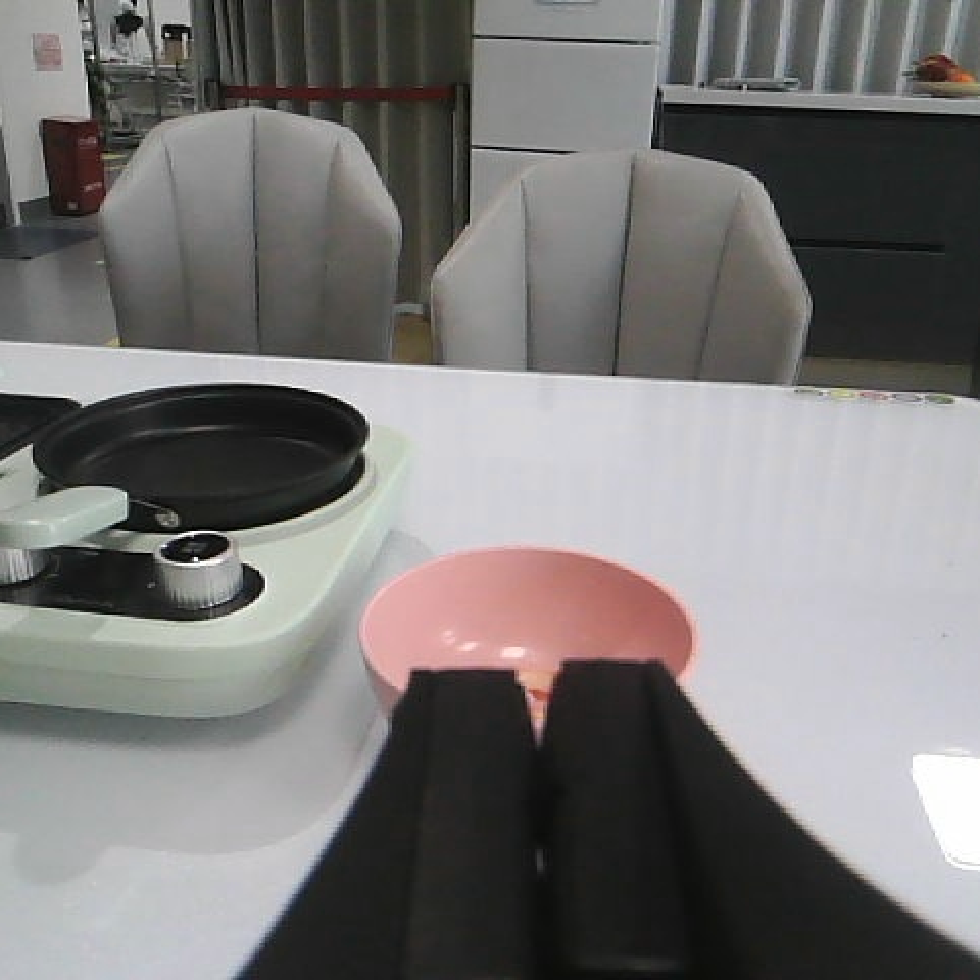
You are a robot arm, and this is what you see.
- What is the depth gap between the gripper fingertips and the pink bowl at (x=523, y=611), along the approach direction only?
[A] 0.292 meters
[B] 0.628 meters
- A
